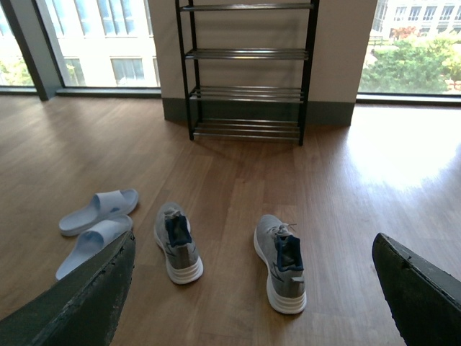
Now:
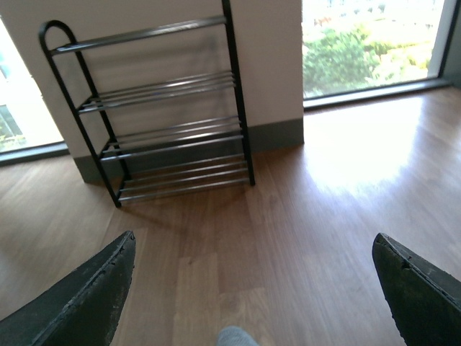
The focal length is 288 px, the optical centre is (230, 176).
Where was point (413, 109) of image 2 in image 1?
out of view
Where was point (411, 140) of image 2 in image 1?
out of view
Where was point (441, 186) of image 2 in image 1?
out of view
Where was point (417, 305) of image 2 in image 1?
on the gripper
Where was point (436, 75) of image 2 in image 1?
out of view
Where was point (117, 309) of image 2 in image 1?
on the gripper
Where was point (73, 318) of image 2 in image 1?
on the gripper
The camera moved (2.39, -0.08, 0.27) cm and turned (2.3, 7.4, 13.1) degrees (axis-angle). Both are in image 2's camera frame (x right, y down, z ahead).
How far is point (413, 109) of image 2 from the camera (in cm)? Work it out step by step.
Match in image 1: out of view, so can't triangulate
Estimated depth ≈ 130.4 cm
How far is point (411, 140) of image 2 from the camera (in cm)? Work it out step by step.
Match in image 1: out of view, so can't triangulate
Estimated depth ≈ 108.2 cm
